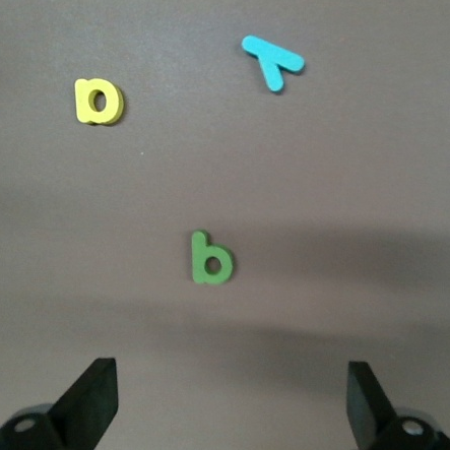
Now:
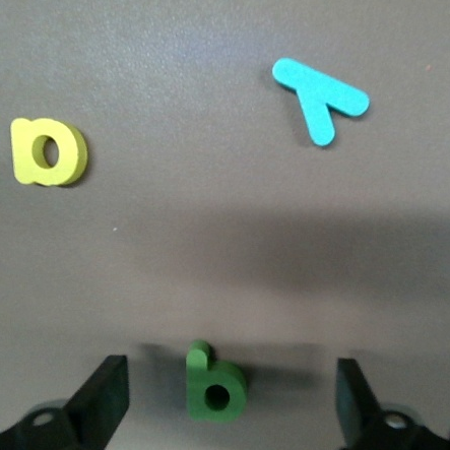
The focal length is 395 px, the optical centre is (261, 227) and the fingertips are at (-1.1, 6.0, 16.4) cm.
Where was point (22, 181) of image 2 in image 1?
[82, 120]
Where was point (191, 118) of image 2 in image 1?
[191, 77]
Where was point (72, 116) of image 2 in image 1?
[113, 77]
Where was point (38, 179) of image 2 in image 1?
[92, 119]
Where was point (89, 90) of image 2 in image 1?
[124, 60]
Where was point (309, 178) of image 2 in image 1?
[269, 115]
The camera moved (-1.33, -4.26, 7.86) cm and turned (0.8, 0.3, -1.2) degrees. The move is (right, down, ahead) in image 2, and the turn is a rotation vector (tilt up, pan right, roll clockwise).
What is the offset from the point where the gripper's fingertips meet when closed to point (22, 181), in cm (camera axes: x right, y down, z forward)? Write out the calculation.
In image 1: (82, 120)
Lens distortion: small
Without the rotation = (82, 120) rotated by (-0.8, -0.3, 1.2) degrees = (82, 122)
Disparity in x = 82 - 22 = 60 px
Pixels from centre = 82 - 261 = -179 px
Depth = (focal length * move right - pixels from centre * move ahead) / disparity = (395 * (-1.33) - (-179) * 7.86) / 60 = (-525.35 - (-1406.94)) / 60 = 881.59 / 60 = 14.7 cm
Right of the camera = (x - centre x) * depth / focal length = (22 - 261) * 14.7 / 395 = -8.9 cm
Down from the camera = (y - centre y) * depth / focal length = (181 - 227) * 14.7 / 395 = -1.7 cm
Offset = (right, down, depth) - fingertips = (-8.9, -1.7, 14.7) - (-1.1, 6.0, 16.4) = (-7.8, -7.7, -1.7) cm
Between the fingers? no
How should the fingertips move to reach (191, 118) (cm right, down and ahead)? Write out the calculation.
In image 1: (191, 77)
Lens distortion: small
Without the rotation = (191, 77) rotated by (-0.8, -0.3, 1.2) degrees = (192, 82)
Disparity in y = 82 - 118 = -36 px
Pixels from centre = 82 - 227 = -145 px
Depth = (focal length * move down - pixels from centre * move ahead) / disparity = (395 * (-4.26) - (-145) * 7.86) / (-36) = (-1682.7 - (-1139.7)) / (-36) = -543 / (-36) = 15.1 cm
Right of the camera = (x - centre x) * depth / focal length = (191 - 261) * 15.1 / 395 = -2.7 cm
Down from the camera = (y - centre y) * depth / focal length = (118 - 227) * 15.1 / 395 = -4.2 cm
Offset = (right, down, depth) - fingertips = (-2.7, -4.2, 15.1) - (-1.1, 6.0, 16.4) = (-1.6, -10.2, -1.3) cm
Between the fingers? no
